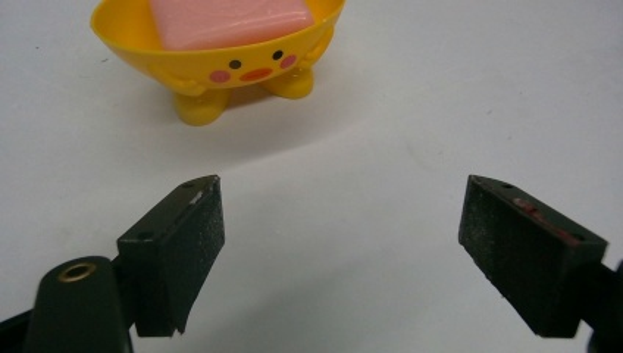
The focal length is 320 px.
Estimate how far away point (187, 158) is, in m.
0.176
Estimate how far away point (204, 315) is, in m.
0.138
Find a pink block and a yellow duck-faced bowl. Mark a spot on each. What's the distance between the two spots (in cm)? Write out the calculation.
Pink block: at (227, 18), depth ≈ 15.4 cm
Yellow duck-faced bowl: at (221, 62), depth ≈ 14.4 cm
Offset across the image ≈ 2.5 cm
Depth offset = 15.4 - 14.4 = 1.0 cm
Distance = √(offset across the image² + depth offset²) = √(2.5² + 1.0²) = 2.7 cm
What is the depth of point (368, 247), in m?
0.160
